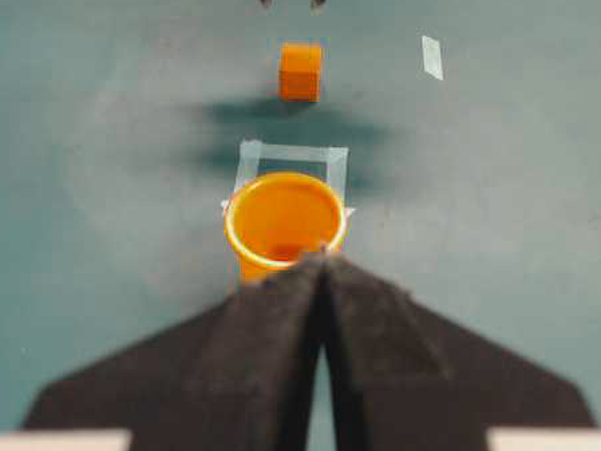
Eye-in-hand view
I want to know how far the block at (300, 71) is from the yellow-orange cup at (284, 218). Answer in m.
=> about 0.147 m
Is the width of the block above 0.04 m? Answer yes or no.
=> no
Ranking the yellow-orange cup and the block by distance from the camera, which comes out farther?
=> the block
